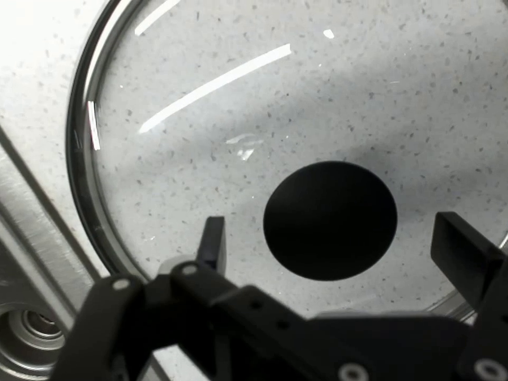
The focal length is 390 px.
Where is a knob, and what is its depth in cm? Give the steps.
Location: (330, 221)
Endpoints: (263, 217), (397, 224)
Size in the image = sqrt((397 - 263)^2 + (224 - 217)^2) = 134 px
Physical size: about 5.8 cm
Depth = focal length * physical size / size in the image = 390 * 5.8 / 134 = 16.9 cm
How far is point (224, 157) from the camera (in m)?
0.227
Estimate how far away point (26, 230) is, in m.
0.248
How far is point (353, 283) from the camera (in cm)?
25.9
